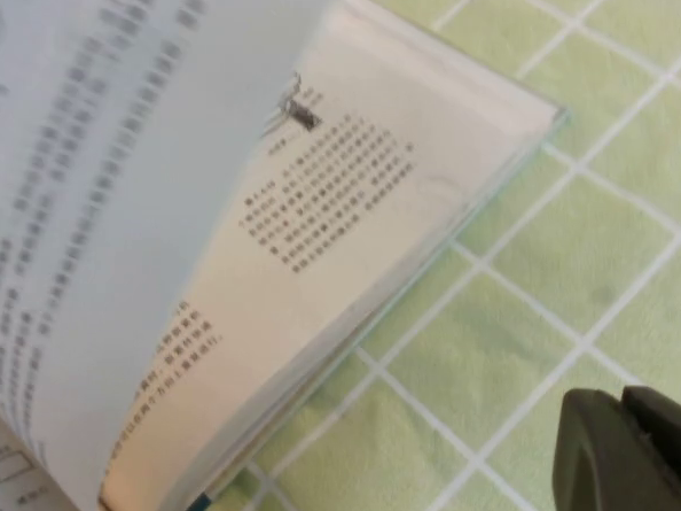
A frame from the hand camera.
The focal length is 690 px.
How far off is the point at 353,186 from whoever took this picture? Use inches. 9.3 in
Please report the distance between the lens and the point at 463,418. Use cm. 21.2 cm
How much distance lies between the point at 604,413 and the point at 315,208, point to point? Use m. 0.145 m
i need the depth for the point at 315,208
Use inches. 9.1 in
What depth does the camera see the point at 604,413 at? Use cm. 9.9 cm
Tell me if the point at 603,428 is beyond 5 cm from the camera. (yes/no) yes
